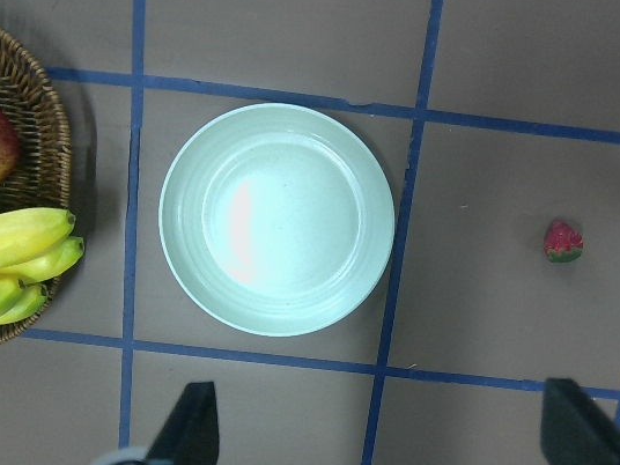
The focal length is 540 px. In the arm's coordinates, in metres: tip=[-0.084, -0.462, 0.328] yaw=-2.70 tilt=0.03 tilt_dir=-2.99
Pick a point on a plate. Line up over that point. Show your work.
Plate: at (278, 214)
Where the gripper would land: (350, 226)
Gap right in the picture ≈ -0.062 m
Gap up in the picture ≈ 0.012 m
Picture right, in the arm's axes = (cos(yaw), sin(yaw)) = (cos(-2.70), sin(-2.70)) = (-0.904, -0.427)
Picture up, in the arm's axes = (-sin(yaw), cos(yaw)) = (0.427, -0.904)
Move = gap right × picture right + gap up × picture up = -0.062 × (-0.904, -0.427) + 0.012 × (0.427, -0.904) = (0.061, 0.016) m
New position = tip + move = (-0.084, -0.462) + (0.061, 0.016) = (-0.023, -0.446) m
Length of the move = √(0.061² + 0.016²) = 0.063 m
Lined up already (within 0.02 m)? 0.063 ≥ 0.02, so no
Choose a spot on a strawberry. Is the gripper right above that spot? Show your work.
Strawberry: at (563, 241)
Where the gripper would land: (350, 226)
Gap right in the picture ≈ 0.180 m
Gap up in the picture ≈ -0.013 m
Picture right, in the arm's axes = (cos(yaw), sin(yaw)) = (cos(-2.70), sin(-2.70)) = (-0.904, -0.427)
Picture up, in the arm's axes = (-sin(yaw), cos(yaw)) = (0.427, -0.904)
Move = gap right × picture right + gap up × picture up = 0.180 × (-0.904, -0.427) + (-0.013) × (0.427, -0.904) = (-0.168, -0.065) m
New position = tip + move = (-0.084, -0.462) + (-0.168, -0.065) = (-0.252, -0.527) m
Length of the move = √((-0.168)² + (-0.065)²) = 0.180 m
Lined up (within 0.02 m)? 0.180 ≥ 0.02, so no
